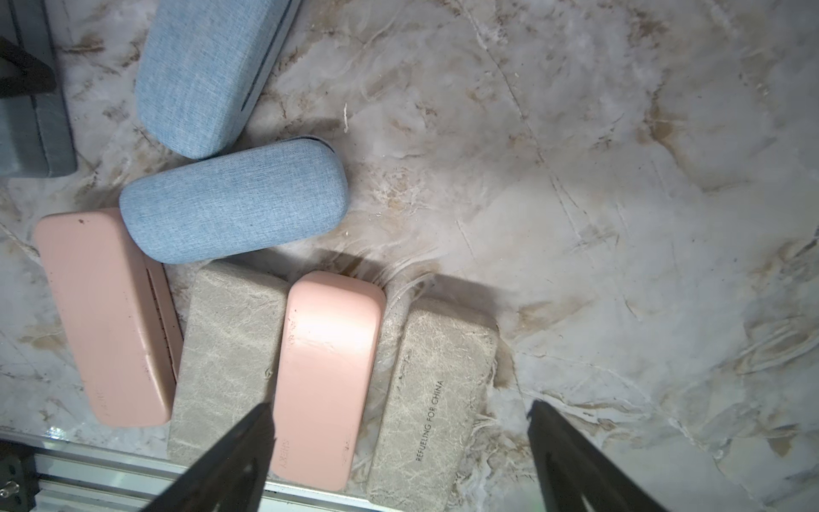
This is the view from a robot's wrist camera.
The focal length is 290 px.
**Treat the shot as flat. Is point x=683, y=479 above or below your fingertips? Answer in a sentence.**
Point x=683, y=479 appears below the fingertips in the shot.

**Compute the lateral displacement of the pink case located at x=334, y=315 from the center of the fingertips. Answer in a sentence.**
The left/right gap between the gripper fingers and the pink case located at x=334, y=315 measures 5.0 centimeters left.

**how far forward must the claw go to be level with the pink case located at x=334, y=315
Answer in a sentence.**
Along the gripper's pointing direction, the pink case located at x=334, y=315 lies ahead of the fingertips by 10.0 centimeters.

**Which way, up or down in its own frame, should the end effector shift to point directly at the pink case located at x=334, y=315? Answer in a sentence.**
In the end effector's frame, the vertical direction toward the pink case located at x=334, y=315 is down.

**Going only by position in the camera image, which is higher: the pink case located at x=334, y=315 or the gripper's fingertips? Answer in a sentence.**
In the camera image, the pink case located at x=334, y=315 appears higher than the gripper's fingertips.

